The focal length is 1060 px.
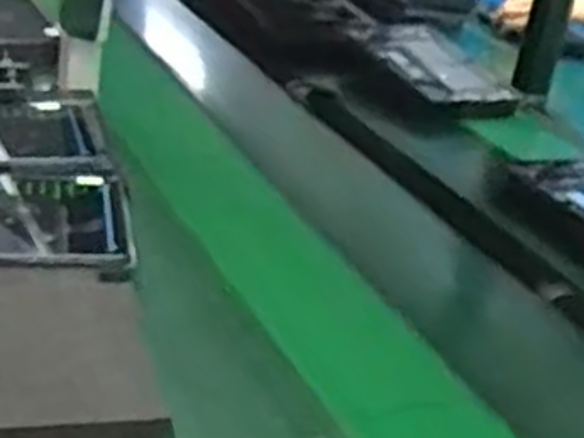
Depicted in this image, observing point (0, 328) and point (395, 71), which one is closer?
point (0, 328)

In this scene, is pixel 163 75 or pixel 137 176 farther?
pixel 163 75

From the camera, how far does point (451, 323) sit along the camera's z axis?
5.595 feet

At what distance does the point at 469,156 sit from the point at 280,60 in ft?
1.21

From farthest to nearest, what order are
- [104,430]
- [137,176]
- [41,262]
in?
[137,176] > [41,262] > [104,430]

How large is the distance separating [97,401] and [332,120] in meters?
0.81

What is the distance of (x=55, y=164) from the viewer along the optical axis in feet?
3.36

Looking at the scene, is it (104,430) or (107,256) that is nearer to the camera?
(104,430)

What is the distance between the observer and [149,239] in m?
0.96

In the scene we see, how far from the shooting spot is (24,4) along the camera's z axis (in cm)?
144.8

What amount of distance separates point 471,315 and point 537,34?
431 millimetres

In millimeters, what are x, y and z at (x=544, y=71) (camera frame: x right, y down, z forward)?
(358, -209, 1563)

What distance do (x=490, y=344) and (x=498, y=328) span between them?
0.03m

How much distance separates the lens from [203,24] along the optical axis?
191.2 centimetres

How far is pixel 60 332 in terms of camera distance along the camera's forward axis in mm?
773

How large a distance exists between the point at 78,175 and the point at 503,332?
0.79m

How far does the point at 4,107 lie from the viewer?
3.777 feet

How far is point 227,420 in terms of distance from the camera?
0.72 m

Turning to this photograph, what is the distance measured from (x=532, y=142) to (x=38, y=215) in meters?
0.84

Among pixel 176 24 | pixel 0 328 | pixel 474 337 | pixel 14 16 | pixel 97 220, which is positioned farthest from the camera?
pixel 176 24

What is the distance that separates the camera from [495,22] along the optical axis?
1.99 meters

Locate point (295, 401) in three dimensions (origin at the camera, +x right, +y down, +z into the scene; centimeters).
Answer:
(0.2, 13.2, 76.2)

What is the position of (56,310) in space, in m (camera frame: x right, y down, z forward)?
(-0.180, 0.070, 0.799)
